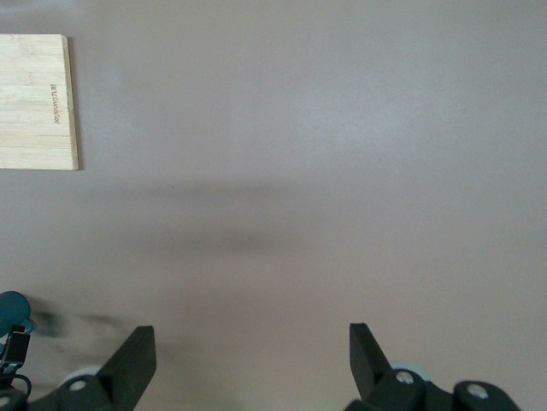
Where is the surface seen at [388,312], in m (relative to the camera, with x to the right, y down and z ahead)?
(0.216, 0.203, 0.630)

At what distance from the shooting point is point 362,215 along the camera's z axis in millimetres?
599

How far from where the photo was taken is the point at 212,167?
1.985 feet

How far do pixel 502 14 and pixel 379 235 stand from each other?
1.325 feet

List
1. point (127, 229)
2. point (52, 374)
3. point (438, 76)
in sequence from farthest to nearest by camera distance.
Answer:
point (52, 374), point (127, 229), point (438, 76)

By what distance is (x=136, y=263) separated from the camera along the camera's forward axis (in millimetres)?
652

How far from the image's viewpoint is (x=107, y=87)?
59.2cm

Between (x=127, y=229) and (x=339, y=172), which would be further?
(x=127, y=229)

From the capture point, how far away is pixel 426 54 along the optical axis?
21.28 inches

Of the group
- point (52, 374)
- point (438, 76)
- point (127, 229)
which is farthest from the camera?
point (52, 374)

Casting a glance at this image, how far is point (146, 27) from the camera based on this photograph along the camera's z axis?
0.568m

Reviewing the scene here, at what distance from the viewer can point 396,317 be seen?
631 millimetres

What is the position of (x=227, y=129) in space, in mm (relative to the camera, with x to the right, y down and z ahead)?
(-85, -137, 590)

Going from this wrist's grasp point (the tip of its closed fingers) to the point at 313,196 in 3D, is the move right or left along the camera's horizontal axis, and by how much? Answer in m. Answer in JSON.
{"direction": "right", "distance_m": 0.079}

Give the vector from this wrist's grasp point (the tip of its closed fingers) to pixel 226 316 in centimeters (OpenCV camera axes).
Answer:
(-8.6, 15.8, 49.5)

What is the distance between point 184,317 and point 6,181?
1.434 feet

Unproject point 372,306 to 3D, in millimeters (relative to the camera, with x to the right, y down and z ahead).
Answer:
(185, 189, 631)

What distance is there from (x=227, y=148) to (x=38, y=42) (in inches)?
14.77

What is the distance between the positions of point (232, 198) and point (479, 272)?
47.3cm

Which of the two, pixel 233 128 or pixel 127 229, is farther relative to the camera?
pixel 127 229

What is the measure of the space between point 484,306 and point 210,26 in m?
0.706

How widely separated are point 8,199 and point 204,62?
47.5 cm

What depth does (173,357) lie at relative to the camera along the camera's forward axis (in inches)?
26.99

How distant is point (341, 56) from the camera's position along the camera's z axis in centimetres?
55.2

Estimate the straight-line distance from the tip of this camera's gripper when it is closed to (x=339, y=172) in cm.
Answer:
45.9

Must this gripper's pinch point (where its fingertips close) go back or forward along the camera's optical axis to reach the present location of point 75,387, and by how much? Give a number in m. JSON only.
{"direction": "back", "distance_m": 0.062}
